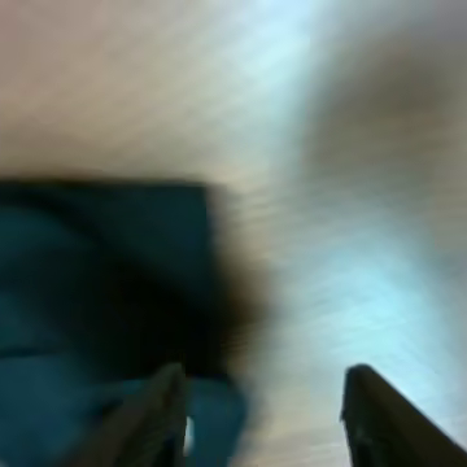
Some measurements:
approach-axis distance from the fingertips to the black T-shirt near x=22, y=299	0.104 m
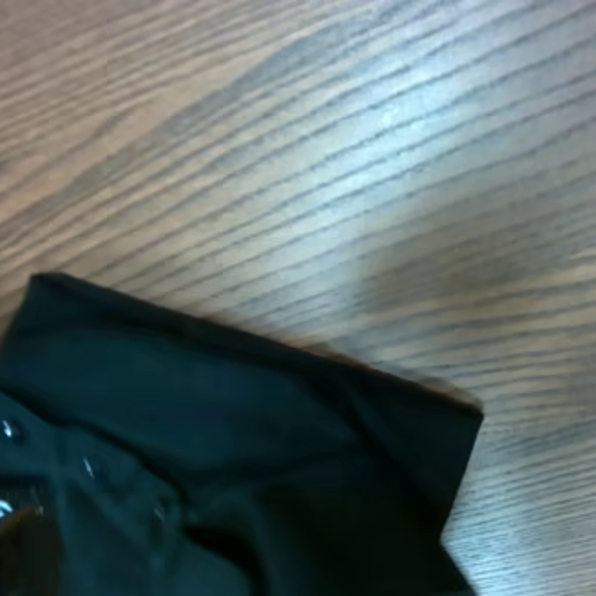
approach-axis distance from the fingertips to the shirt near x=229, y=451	0.161 m
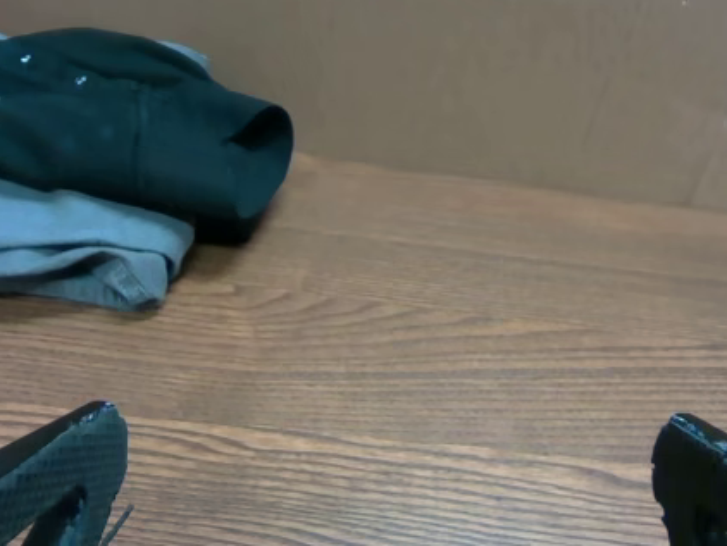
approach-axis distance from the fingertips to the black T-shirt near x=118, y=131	0.300 m
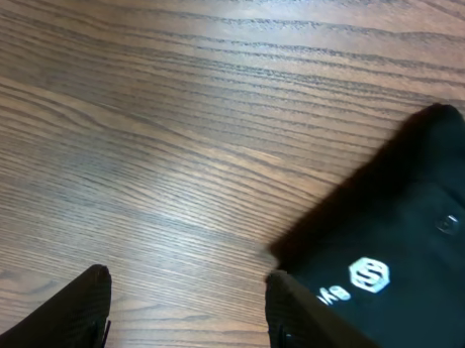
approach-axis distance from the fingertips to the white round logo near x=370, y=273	0.106 m
